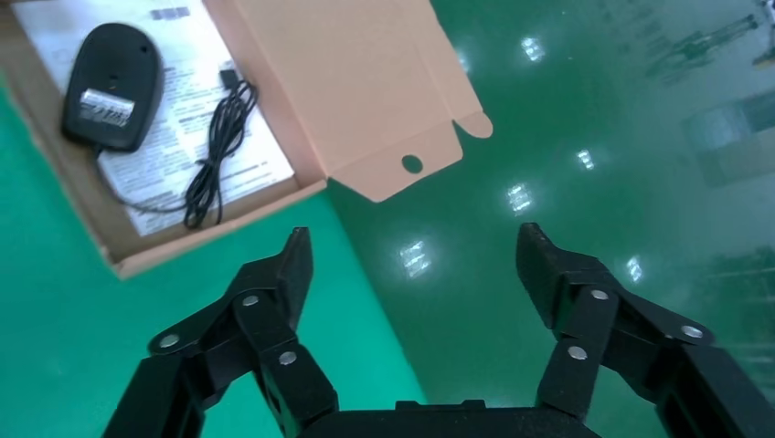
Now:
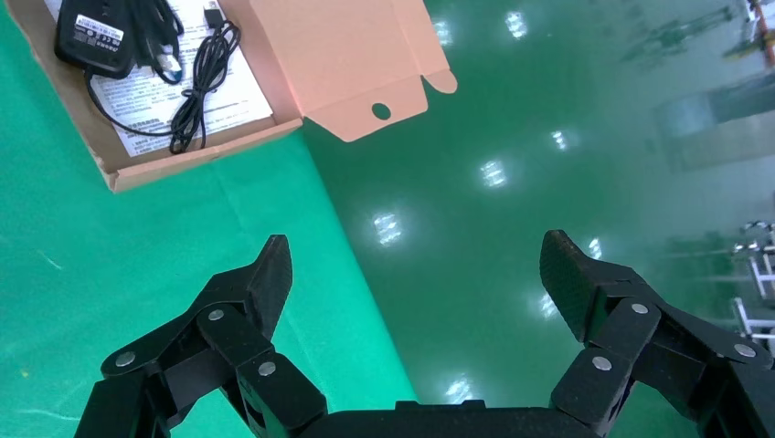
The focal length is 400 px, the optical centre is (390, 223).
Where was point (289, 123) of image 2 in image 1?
[313, 186]
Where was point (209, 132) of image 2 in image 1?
[227, 201]
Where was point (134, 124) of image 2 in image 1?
[146, 200]
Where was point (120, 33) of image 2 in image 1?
[128, 106]
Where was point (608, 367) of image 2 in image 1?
on the gripper
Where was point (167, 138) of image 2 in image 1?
[181, 212]
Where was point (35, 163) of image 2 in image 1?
[38, 257]
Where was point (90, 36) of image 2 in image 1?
[96, 113]
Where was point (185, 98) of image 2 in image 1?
[199, 167]
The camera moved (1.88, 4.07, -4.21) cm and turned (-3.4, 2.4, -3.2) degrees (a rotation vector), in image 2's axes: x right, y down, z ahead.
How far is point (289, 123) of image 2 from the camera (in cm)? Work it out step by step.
Match in image 1: (313, 186)
Lens distortion: small
Corrected for the turn = (313, 186) rotated by (3.4, -2.4, 3.2) degrees = (298, 157)
Parallax in y = 157 − 123 = 34 px
Pixels from centre = 157 − 223 = -66 px
Depth = (focal length × move down − pixels from centre × move ahead) ÷ parallax = (400 × 4.07 − (-66) × (-4.21)) ÷ 34 = (1628 − 277.86) ÷ 34 = 1350.14 ÷ 34 = 39.7 cm
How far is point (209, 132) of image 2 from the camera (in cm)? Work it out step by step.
Match in image 1: (227, 201)
Lens distortion: small
Corrected for the turn = (227, 201) rotated by (3.4, -2.4, 3.2) degrees = (208, 167)
Parallax in y = 167 − 132 = 35 px
Pixels from centre = 167 − 223 = -56 px
Depth = (focal length × move down − pixels from centre × move ahead) ÷ parallax = (400 × 4.07 − (-56) × (-4.21)) ÷ 35 = (1628 − 235.76) ÷ 35 = 1392.24 ÷ 35 = 39.8 cm
